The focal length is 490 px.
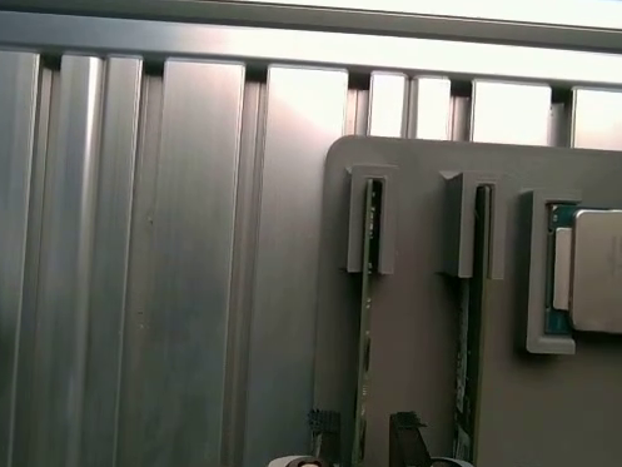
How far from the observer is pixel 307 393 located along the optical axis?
187mm

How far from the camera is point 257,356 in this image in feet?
0.62

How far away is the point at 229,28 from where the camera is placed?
7.62 inches

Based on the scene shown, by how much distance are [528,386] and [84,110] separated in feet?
0.65

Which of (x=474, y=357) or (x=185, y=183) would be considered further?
(x=185, y=183)

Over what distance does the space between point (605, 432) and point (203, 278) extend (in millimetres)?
162

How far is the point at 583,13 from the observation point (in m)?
0.19

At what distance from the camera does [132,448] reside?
0.628 feet

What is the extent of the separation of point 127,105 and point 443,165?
0.12 meters

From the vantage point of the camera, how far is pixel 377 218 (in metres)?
0.16

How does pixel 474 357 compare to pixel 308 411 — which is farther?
pixel 308 411

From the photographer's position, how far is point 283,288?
0.618ft

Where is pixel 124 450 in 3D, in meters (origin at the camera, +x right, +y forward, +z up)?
(-0.071, 0.191, -0.083)

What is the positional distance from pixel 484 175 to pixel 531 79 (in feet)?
0.19

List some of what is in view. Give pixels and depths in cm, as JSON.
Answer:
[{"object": "upright ram", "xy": [364, 331], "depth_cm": 16.4}]

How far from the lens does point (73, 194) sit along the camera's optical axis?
19.5 cm

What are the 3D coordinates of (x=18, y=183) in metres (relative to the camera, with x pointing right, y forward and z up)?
(-0.112, 0.195, 0.019)

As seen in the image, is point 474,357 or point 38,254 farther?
point 38,254
